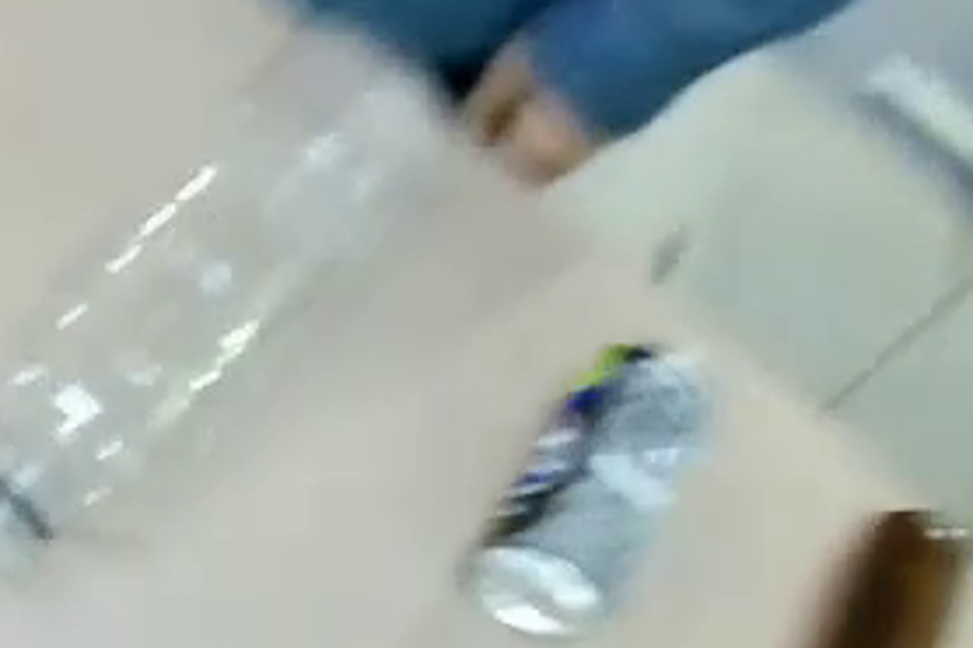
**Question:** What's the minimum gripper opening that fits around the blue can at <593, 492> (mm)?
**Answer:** 52 mm

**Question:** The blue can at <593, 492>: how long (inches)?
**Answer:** 4.9 in

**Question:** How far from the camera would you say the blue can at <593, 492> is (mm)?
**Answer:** 459 mm

